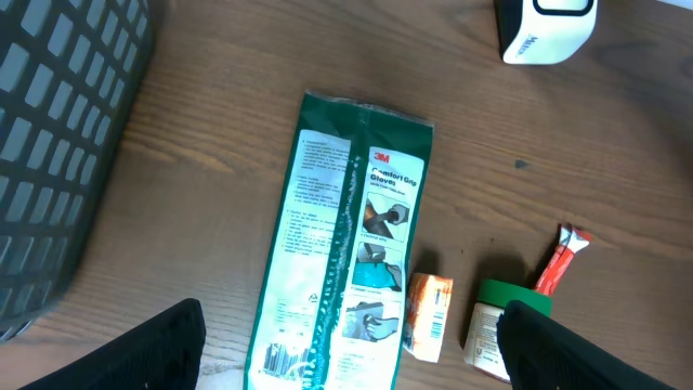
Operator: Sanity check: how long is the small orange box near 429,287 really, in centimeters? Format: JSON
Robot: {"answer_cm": 7.5}
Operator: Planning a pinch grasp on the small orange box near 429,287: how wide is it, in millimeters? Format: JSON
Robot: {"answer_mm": 35}
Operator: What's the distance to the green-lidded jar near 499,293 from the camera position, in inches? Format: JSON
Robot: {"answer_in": 13.7}
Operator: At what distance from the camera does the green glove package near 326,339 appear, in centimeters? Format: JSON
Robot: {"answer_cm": 31.1}
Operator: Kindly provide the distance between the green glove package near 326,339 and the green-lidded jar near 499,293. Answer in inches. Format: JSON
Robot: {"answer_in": 6.9}
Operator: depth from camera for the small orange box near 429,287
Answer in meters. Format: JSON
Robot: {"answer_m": 0.323}
